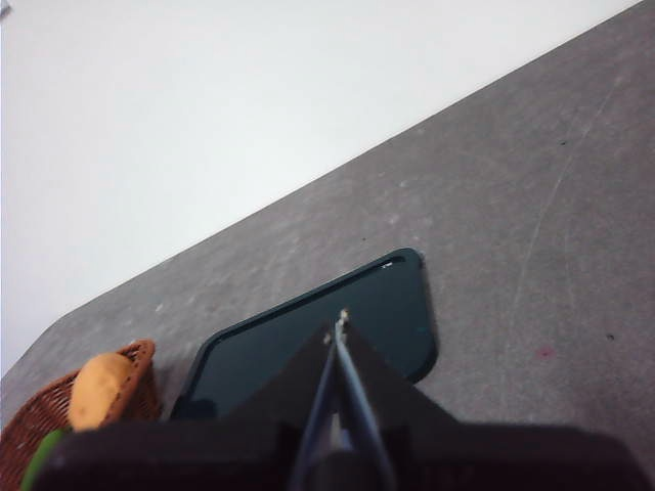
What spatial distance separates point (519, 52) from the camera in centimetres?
70.4

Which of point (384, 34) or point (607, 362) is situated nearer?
point (607, 362)

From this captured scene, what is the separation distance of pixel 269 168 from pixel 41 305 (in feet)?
2.088

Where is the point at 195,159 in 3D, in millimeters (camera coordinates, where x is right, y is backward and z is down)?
(-249, -826, -152)

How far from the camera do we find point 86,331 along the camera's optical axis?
0.847 m

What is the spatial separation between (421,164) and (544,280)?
32.2 centimetres

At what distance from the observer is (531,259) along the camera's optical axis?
36.4 centimetres

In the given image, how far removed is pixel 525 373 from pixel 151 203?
76.9cm

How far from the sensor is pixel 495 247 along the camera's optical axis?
1.314 ft

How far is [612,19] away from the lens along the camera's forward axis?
0.664 metres

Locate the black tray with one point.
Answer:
[308,339]

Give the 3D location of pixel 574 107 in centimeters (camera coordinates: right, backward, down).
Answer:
(26.6, -51.7, -15.2)

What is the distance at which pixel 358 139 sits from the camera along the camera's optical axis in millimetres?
790

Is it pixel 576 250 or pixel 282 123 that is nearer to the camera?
pixel 576 250

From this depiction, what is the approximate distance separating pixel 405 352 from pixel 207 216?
2.059 feet

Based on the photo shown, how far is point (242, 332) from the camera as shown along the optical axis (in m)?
0.518

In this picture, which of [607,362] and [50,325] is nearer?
[607,362]

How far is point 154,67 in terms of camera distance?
0.752m
